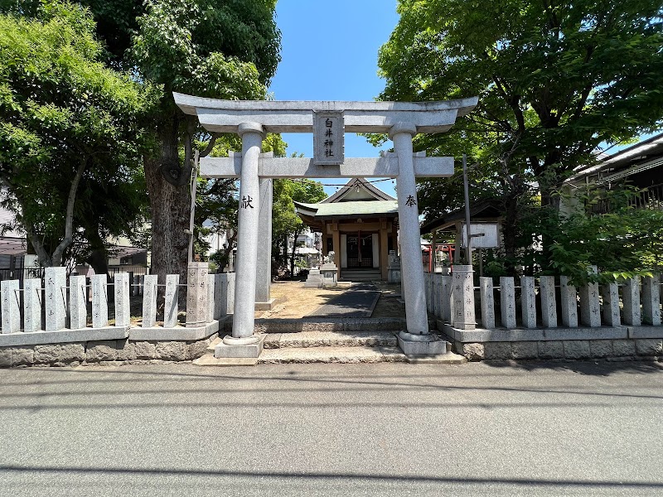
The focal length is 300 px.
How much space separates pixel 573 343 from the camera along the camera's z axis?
4.98m

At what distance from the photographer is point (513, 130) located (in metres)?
8.75

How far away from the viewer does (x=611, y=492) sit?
2287 millimetres

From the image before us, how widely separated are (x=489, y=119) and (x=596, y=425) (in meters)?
8.63

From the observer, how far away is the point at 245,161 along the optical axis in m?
5.39

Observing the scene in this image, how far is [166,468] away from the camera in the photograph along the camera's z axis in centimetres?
259

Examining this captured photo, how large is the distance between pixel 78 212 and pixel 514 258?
32.9 ft

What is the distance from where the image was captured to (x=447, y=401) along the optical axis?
12.3 feet

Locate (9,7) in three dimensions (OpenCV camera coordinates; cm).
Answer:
(-655, -490, 616)

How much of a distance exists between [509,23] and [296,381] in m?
9.15

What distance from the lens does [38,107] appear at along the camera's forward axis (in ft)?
16.9

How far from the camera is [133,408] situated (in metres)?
3.63

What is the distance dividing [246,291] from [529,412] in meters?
4.31

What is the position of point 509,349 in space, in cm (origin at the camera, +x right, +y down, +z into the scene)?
(294, 166, 500)

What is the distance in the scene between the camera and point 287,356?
5.11 m

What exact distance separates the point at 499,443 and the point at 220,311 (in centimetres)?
508

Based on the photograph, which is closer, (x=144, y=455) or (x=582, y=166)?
(x=144, y=455)

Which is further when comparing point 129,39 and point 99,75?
point 129,39

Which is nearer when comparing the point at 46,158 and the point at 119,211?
the point at 46,158

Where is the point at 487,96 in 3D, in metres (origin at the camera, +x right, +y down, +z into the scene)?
(4.52, -4.40, 8.76)

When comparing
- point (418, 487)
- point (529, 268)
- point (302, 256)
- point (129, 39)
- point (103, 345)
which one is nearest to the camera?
point (418, 487)

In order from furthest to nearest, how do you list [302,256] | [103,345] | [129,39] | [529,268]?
1. [302,256]
2. [129,39]
3. [529,268]
4. [103,345]

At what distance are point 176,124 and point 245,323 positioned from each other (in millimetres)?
5397
